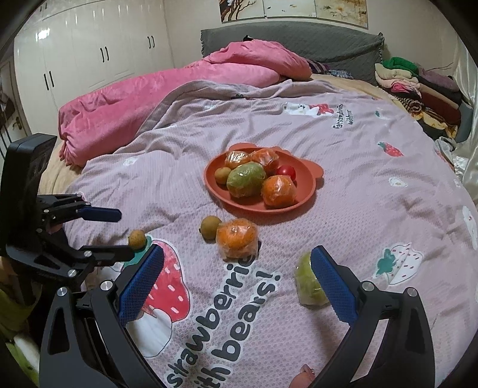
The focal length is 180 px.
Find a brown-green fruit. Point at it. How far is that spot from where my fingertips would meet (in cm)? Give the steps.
Where the fingertips would meet: at (238, 247), depth ≈ 12.9 cm
Brown-green fruit: at (210, 227), depth ≈ 19.8 cm
Forward = object depth - fingertip depth = 19.8 - 12.9 = 6.9 cm
Right of the fingertips ≈ -3.1 cm
Down from the fingertips ≈ -0.2 cm
Straight-line distance = √(forward² + right² + down²) = √(6.9² + (-3.1)² + (-0.2)²) = 7.6 cm
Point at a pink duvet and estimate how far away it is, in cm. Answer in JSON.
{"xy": [144, 92], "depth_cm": 42.9}
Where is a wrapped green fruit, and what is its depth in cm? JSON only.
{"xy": [306, 281], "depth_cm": 13.4}
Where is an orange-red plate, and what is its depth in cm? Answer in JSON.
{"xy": [305, 194], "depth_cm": 21.8}
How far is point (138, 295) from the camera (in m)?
0.072
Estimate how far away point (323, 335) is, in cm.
10.9
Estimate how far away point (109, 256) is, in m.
0.128
